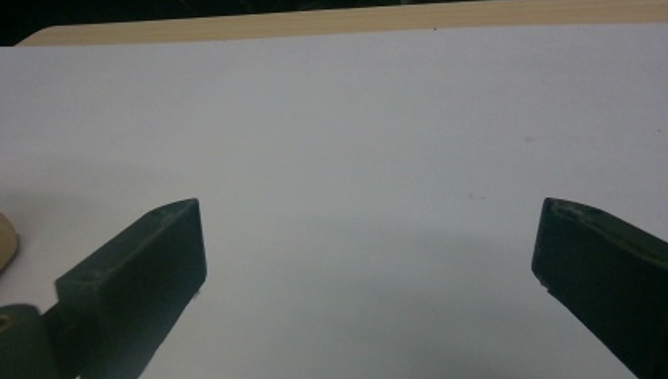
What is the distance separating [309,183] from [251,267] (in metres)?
0.057

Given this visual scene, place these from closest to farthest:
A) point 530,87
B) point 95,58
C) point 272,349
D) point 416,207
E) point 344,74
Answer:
point 272,349 → point 416,207 → point 530,87 → point 344,74 → point 95,58

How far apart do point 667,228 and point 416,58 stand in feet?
0.586

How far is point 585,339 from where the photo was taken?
127 mm

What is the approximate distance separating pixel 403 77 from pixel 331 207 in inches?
4.70

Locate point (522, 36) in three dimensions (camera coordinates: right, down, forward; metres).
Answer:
(0.138, -0.112, 0.253)

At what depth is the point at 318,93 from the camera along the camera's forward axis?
254 millimetres

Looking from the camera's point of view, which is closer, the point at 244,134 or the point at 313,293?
the point at 313,293

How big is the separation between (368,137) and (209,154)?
0.107 m

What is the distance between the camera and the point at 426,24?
1.039 ft

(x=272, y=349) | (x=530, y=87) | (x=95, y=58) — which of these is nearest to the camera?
(x=272, y=349)

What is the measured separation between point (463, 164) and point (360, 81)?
107mm

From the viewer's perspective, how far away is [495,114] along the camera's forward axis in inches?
8.12

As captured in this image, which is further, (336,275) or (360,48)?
(360,48)

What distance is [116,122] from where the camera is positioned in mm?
285

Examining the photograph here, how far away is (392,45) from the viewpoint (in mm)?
277

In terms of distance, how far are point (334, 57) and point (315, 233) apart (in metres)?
0.168

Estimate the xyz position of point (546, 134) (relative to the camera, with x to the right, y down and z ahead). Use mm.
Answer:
(117, -30, 190)

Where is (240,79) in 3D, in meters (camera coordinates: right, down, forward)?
(-0.078, -0.091, 0.289)

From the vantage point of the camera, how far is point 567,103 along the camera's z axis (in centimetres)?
20.1

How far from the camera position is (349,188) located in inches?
7.59

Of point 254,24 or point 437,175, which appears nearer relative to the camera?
point 437,175

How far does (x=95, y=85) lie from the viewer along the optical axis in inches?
13.24
